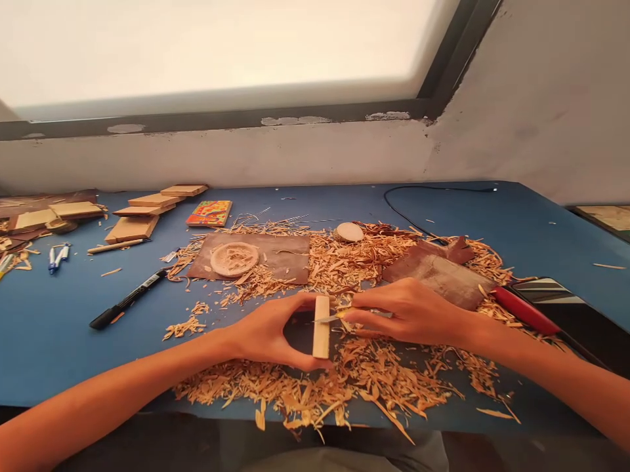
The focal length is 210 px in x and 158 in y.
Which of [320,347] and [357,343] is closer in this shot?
[320,347]

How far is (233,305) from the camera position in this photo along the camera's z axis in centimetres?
32.6

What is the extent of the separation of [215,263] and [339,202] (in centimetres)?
36.0

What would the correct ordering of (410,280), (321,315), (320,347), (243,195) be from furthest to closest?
1. (243,195)
2. (410,280)
3. (321,315)
4. (320,347)

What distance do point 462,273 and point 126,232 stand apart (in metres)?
0.663

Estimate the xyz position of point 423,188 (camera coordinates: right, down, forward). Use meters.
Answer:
(0.293, -0.174, 0.624)

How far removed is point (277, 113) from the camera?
17.33 inches

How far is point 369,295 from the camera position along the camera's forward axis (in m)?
0.257

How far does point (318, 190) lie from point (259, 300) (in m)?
0.426

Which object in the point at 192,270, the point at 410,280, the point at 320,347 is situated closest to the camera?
the point at 320,347

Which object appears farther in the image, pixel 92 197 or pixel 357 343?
pixel 92 197

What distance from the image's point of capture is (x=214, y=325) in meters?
0.301

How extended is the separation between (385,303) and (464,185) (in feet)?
1.968

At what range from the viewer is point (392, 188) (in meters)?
0.619

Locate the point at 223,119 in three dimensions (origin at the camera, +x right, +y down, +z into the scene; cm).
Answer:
(-20.6, -35.0, 43.5)

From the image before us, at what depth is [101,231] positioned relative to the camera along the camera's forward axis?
0.435 metres

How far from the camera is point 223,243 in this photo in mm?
411

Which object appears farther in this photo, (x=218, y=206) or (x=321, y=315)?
(x=218, y=206)

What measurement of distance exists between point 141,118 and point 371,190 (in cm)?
60.5

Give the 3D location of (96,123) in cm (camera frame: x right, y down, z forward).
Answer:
(-49.6, -34.4, 39.7)

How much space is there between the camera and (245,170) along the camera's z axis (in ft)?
1.925

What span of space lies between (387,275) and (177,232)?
1.529 ft

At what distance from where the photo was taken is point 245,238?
1.400 ft
